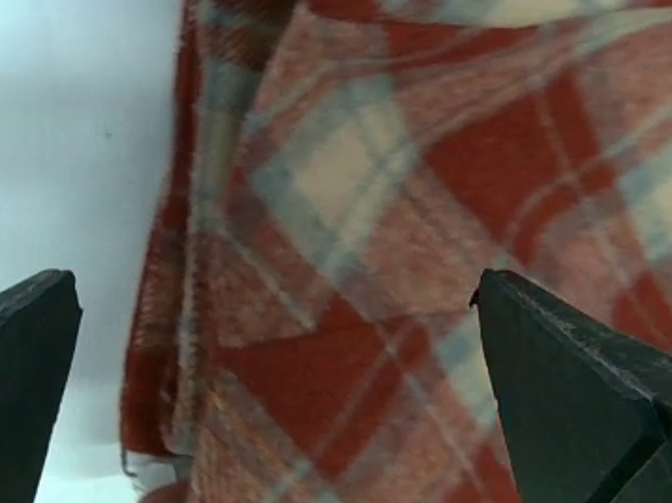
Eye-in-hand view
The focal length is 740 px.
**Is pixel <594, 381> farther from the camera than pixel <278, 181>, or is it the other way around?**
pixel <278, 181>

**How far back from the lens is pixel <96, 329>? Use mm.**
around 209 mm

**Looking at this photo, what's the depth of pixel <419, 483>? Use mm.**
around 220 mm

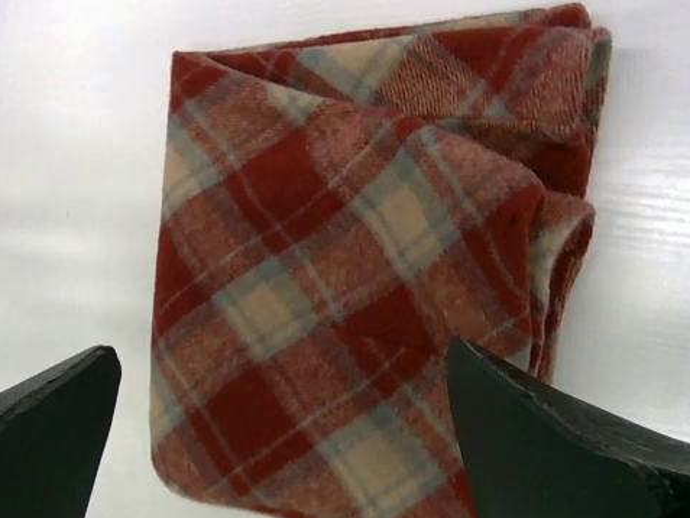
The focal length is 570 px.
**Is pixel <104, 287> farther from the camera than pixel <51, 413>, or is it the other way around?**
pixel <104, 287>

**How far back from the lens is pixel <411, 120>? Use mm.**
around 254 mm

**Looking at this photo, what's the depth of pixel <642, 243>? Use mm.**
around 256 mm

